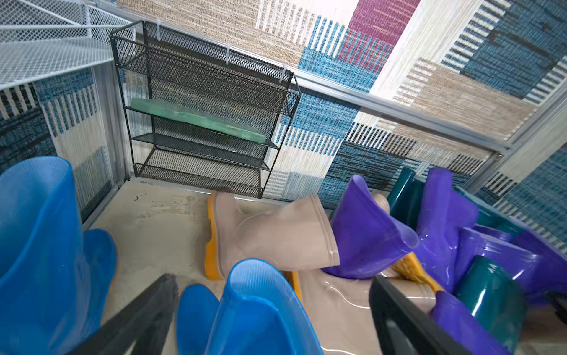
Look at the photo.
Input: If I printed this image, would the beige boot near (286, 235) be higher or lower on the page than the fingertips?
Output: In the image, the beige boot near (286, 235) appears higher than the fingertips.
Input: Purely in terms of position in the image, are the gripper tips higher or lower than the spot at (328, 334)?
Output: The gripper tips are higher in the image.
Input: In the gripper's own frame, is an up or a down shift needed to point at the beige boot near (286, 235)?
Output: The gripper should go down.
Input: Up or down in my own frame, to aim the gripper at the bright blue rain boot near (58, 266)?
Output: Shift down.
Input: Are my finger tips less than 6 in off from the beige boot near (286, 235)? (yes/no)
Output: no
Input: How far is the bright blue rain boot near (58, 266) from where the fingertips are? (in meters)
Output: Close to 0.238 m.
